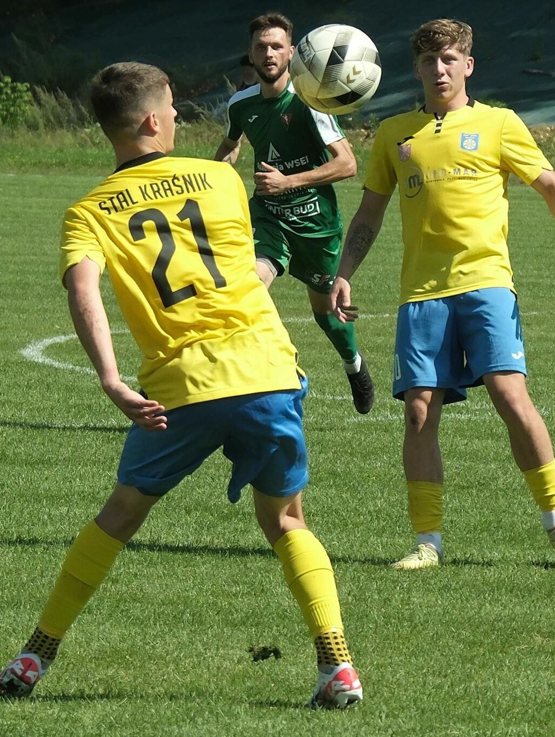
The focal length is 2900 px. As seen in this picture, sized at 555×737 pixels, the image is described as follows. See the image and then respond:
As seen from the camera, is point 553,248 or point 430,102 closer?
point 430,102

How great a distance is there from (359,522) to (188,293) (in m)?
4.89

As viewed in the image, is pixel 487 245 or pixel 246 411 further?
pixel 487 245

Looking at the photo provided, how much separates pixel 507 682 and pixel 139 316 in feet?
5.22

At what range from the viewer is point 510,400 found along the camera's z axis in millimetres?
11563

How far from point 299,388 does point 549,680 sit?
48.7 inches

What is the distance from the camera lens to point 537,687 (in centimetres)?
850

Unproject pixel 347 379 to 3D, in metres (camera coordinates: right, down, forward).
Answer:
(0.48, 0.08, 19.97)

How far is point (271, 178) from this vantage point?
14112 millimetres

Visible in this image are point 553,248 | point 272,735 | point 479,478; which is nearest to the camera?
point 272,735

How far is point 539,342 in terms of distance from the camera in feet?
75.7

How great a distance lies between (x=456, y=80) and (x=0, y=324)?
41.5 feet

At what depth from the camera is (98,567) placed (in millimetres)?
8316

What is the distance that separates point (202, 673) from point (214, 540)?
3312 millimetres

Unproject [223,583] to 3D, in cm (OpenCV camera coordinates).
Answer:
(-20, 80, 1082)

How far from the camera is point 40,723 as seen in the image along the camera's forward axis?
7832 millimetres

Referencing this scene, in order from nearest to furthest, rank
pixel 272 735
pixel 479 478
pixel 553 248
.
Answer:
pixel 272 735, pixel 479 478, pixel 553 248

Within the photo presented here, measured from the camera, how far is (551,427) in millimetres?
16784

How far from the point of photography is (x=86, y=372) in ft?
66.2

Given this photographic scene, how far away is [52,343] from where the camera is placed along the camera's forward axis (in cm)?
2239

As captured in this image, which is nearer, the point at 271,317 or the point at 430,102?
the point at 271,317

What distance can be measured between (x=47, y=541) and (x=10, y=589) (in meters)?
1.33

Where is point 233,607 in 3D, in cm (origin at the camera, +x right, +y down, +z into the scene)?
(-16, 84, 1017)
